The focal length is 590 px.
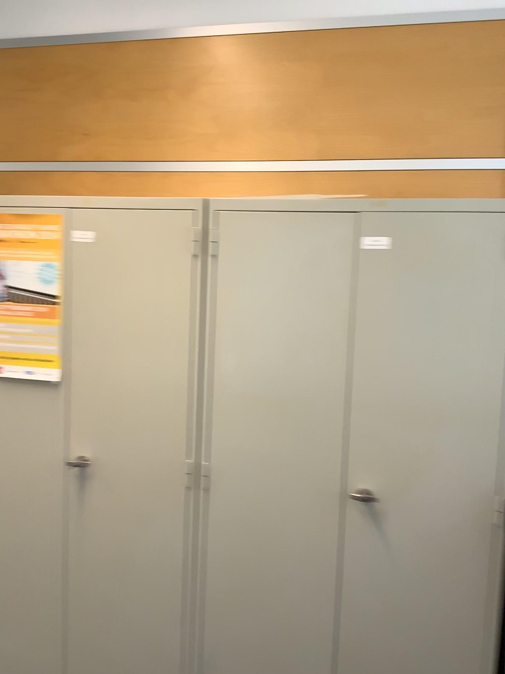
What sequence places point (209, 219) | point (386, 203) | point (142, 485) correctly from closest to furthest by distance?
point (386, 203)
point (209, 219)
point (142, 485)

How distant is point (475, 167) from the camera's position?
7.27ft

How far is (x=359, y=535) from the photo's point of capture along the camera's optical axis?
194cm

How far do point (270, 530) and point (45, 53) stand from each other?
87.2 inches

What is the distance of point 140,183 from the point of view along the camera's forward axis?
254cm

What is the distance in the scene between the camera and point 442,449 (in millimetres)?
1851

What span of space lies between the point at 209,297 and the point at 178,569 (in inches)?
37.8

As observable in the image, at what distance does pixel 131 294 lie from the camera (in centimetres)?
204

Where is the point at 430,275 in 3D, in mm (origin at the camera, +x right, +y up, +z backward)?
(551, 191, -1812)

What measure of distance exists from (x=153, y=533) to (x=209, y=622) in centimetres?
36

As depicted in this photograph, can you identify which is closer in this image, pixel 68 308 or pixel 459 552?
pixel 459 552

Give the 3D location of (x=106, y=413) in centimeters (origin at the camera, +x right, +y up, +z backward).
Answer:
(-52, -27, -211)

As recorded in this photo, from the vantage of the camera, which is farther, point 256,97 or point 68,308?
point 256,97

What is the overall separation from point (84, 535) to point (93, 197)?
1.22 m

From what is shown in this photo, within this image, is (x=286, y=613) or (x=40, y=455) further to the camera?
(x=40, y=455)

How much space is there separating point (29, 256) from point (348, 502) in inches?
54.9

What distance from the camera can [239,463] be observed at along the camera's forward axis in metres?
2.01

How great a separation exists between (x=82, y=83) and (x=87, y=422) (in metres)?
1.48

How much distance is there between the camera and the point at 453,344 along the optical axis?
182 cm

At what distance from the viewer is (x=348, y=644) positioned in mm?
1974

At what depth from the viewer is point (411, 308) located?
1835 millimetres

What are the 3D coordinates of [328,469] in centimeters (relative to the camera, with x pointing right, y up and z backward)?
(25, -43, -194)

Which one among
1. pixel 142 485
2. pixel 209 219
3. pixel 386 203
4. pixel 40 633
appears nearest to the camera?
pixel 386 203
